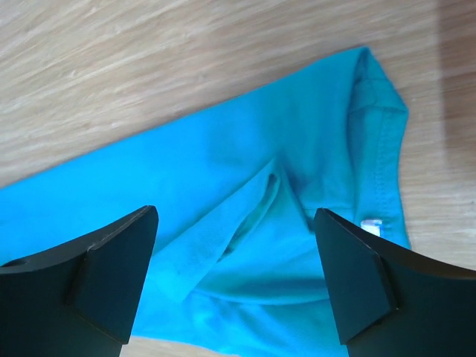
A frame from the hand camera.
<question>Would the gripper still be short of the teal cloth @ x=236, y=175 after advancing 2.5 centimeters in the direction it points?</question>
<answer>yep</answer>
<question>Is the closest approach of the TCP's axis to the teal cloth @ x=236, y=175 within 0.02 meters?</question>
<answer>nope</answer>
